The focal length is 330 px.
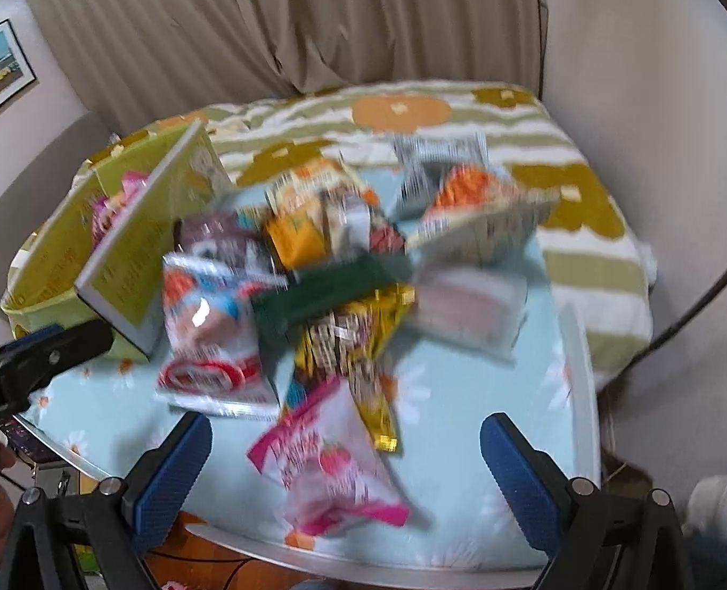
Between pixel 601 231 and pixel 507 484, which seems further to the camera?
pixel 601 231

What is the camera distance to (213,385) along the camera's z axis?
0.228 meters

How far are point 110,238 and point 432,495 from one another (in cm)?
32.8

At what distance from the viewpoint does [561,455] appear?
175 mm

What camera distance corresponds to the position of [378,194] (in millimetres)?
369

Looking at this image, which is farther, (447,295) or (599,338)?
(599,338)

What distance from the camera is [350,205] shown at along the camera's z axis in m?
0.258

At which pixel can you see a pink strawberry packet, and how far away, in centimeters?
[332,467], 15.6 centimeters

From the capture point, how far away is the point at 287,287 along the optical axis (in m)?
0.234

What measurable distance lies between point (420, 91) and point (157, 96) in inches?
49.57

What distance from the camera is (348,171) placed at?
334mm

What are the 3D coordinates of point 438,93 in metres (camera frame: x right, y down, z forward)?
(0.257, -0.682, 0.933)

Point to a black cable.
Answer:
(721, 284)

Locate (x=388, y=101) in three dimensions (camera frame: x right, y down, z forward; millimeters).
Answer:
(84, -596, 878)

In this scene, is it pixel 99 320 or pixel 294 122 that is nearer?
pixel 99 320

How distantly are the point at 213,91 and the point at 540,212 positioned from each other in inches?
63.04

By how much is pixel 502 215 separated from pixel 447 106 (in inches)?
31.81

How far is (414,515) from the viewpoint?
0.571 ft

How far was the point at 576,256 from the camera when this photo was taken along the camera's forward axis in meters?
0.485
